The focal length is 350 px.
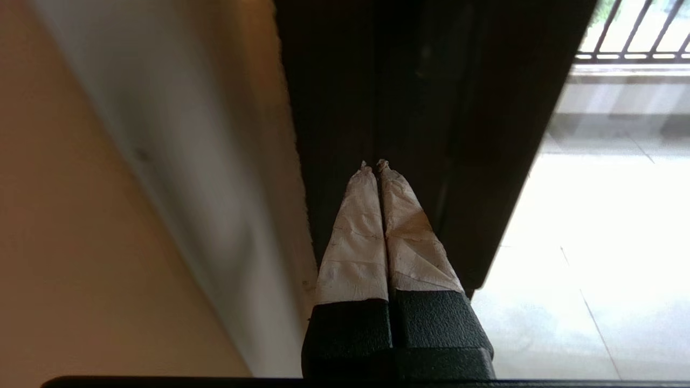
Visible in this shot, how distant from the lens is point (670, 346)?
1.130 m

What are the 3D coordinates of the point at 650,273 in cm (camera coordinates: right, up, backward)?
(119.2, -29.4, -134.6)

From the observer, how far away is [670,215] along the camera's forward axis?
5.174 ft

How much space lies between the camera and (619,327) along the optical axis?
1184 millimetres

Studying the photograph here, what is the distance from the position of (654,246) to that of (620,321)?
1.569 ft

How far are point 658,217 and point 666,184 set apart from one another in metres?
0.308

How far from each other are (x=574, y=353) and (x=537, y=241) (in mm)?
492

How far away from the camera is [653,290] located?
128.8cm

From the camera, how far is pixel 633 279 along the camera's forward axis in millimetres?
1328

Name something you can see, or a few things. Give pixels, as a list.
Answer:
- wall (135, 189)

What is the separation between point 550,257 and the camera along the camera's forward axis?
1.424 meters

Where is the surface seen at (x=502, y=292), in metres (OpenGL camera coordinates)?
(0.595, -0.358, -1.313)

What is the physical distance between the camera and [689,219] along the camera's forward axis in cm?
155.6

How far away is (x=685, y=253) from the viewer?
1.417m

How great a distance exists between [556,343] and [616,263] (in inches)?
19.75
